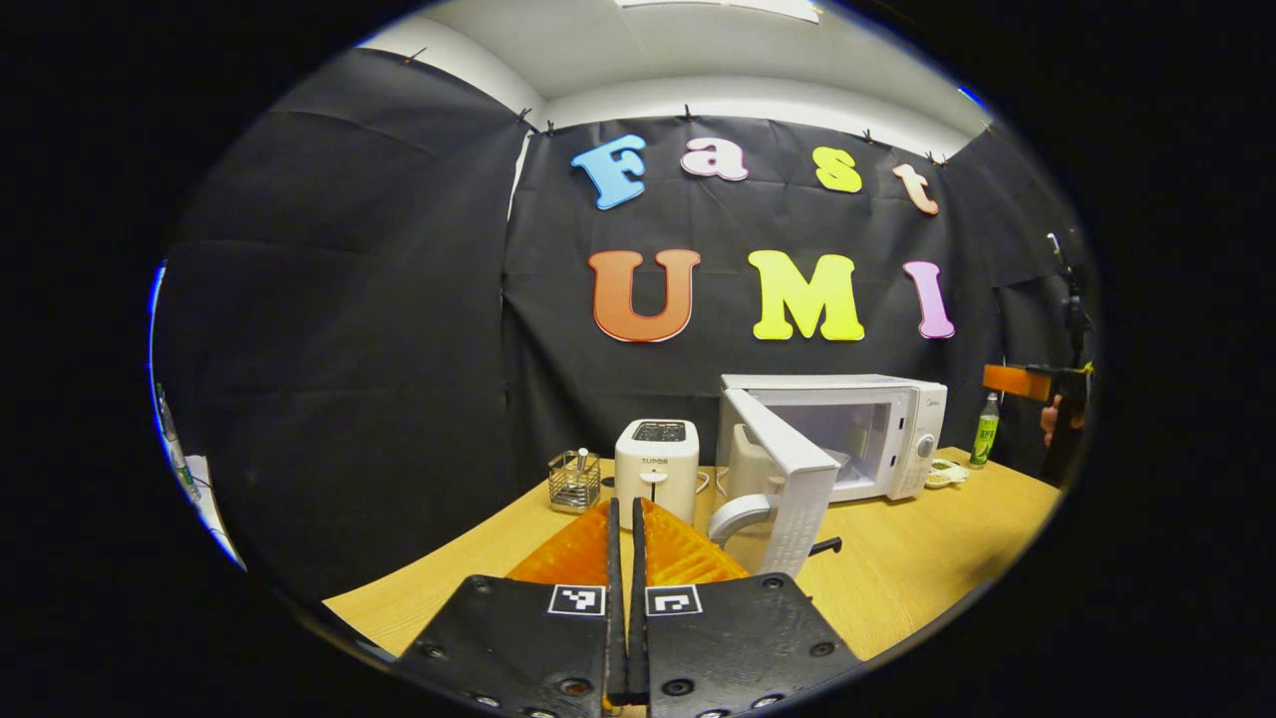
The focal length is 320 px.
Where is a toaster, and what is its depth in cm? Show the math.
Position in the image: (655, 458)
Edge pixels: (615, 468), (697, 473)
Size in pixels = sqrt((697 - 615)^2 + (473 - 468)^2) = 82 px
Real size: about 10.9 cm
Distance from the camera = focal length * real size / size in pixels = 320 * 10.9 / 82 = 42.5 cm
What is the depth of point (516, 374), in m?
0.844
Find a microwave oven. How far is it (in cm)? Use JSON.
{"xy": [877, 424], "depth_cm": 42.3}
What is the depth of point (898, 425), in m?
0.378
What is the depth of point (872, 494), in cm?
39.3
